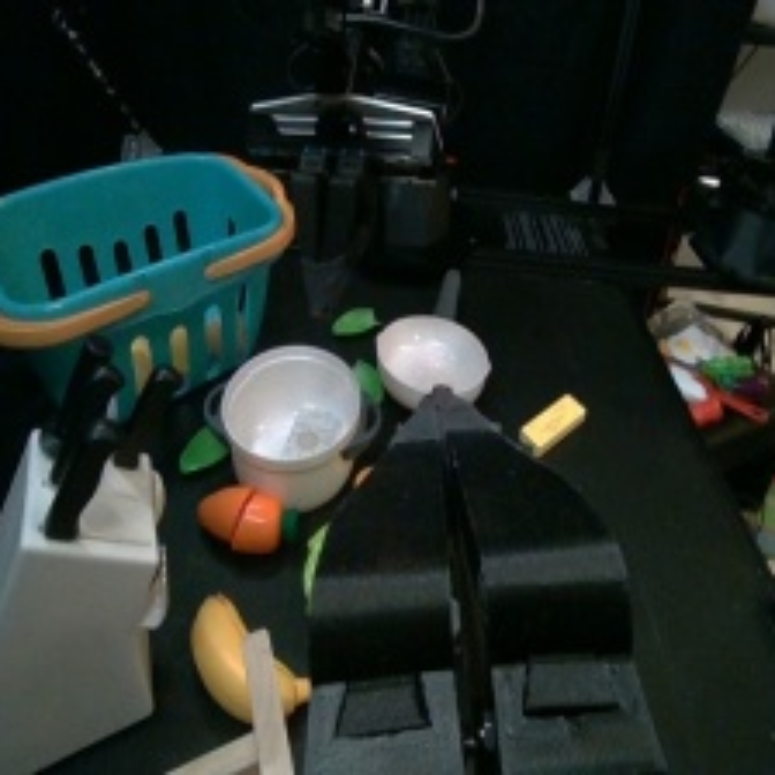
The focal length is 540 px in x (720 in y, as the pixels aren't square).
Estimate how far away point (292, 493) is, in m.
0.415
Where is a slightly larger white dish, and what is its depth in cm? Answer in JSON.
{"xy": [292, 416], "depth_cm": 48.1}
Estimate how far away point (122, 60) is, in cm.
78.3
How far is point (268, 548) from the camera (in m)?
0.399
